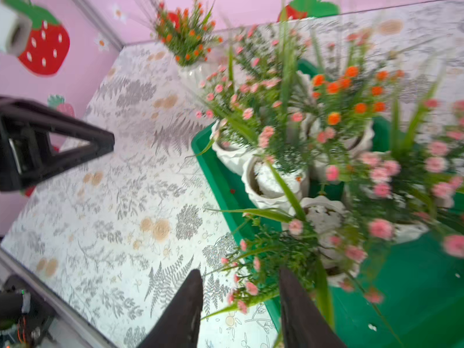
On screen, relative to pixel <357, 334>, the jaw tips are higher.
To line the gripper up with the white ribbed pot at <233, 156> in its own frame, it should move 10 millimeters left and 23 millimeters down.
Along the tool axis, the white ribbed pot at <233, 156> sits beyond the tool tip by 204 millimeters.
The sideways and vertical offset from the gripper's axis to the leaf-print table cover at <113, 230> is 273 millimeters left and 206 millimeters down.
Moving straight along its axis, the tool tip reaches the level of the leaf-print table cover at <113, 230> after 258 millimeters.
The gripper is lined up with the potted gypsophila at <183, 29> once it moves 105 millimeters left and 144 millimeters up.
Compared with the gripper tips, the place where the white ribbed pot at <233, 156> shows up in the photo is higher.
